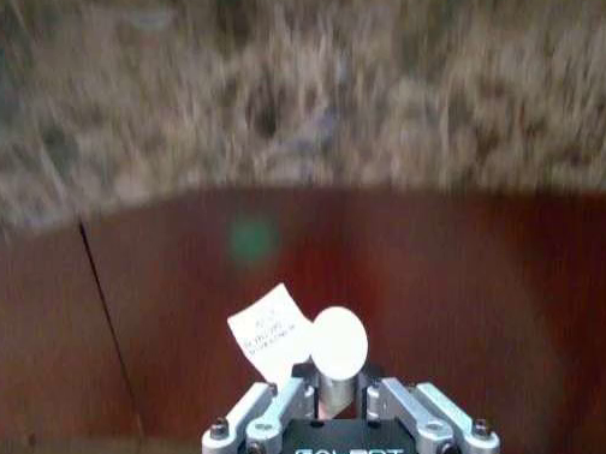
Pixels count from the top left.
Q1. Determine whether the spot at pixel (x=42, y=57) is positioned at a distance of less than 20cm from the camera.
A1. Nope.

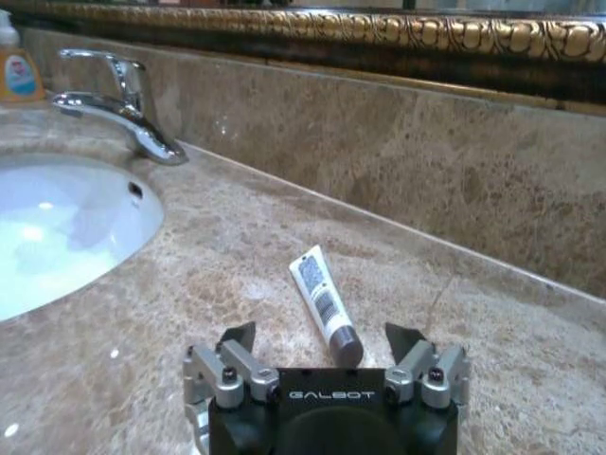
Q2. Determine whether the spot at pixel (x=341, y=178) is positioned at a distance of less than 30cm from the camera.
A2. Nope.

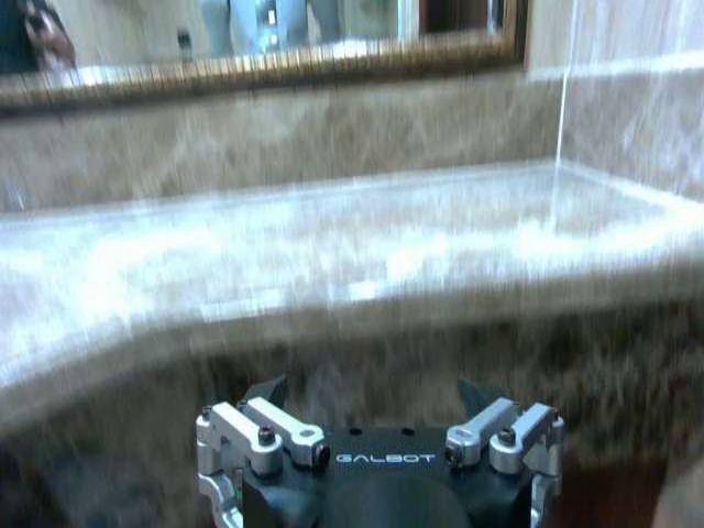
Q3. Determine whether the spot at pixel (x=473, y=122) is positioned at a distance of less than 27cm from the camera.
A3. Nope.

